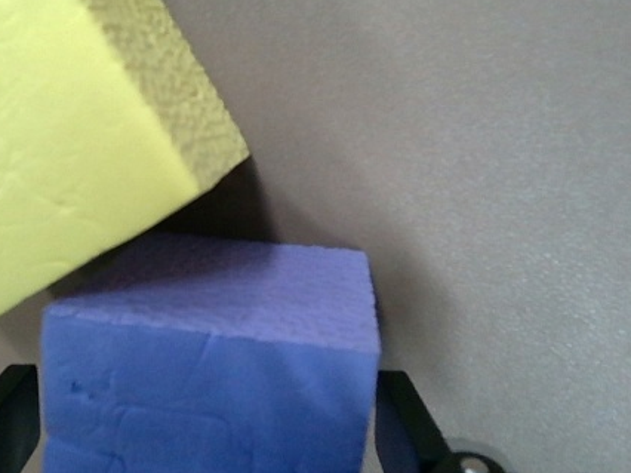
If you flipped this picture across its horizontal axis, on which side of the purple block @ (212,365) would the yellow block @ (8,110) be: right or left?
left
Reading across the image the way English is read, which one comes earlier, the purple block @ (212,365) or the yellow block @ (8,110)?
the yellow block
